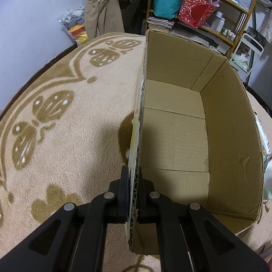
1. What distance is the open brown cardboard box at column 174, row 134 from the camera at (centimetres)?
About 20.7 cm.
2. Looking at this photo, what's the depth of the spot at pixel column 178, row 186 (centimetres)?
About 17.8 cm.
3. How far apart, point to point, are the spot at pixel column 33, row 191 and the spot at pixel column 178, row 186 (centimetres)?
About 23.8 cm.
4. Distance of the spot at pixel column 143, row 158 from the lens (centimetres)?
About 18.8 cm.
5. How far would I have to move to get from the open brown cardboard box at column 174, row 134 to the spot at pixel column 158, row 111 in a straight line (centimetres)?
About 4.8 cm.
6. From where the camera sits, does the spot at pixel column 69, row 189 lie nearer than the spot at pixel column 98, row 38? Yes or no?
Yes.
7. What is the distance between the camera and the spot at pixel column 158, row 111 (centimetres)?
About 21.8 cm.
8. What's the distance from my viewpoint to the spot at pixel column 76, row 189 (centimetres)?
About 16.5 cm.
